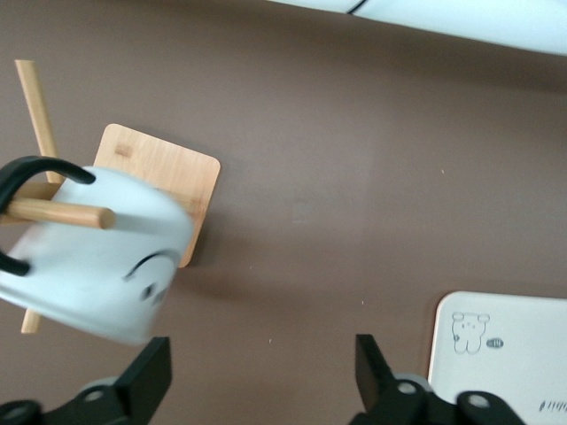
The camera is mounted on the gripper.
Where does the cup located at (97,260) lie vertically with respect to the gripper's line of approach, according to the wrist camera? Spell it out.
Up by four centimetres.

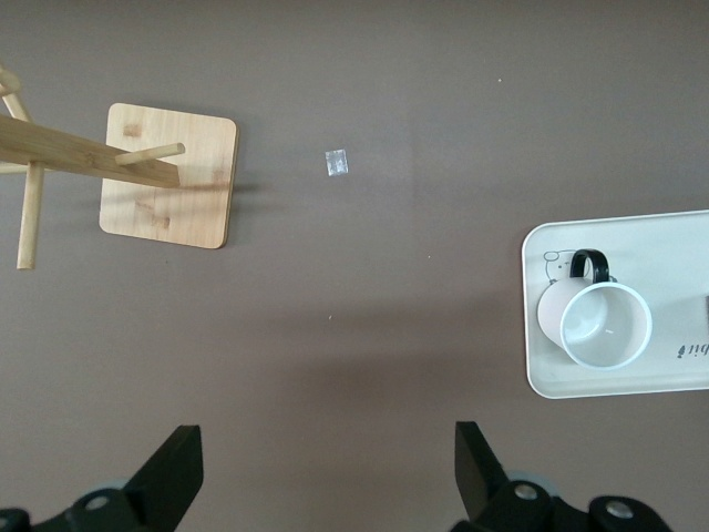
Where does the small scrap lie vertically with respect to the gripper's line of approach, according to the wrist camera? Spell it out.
Up by sixteen centimetres.

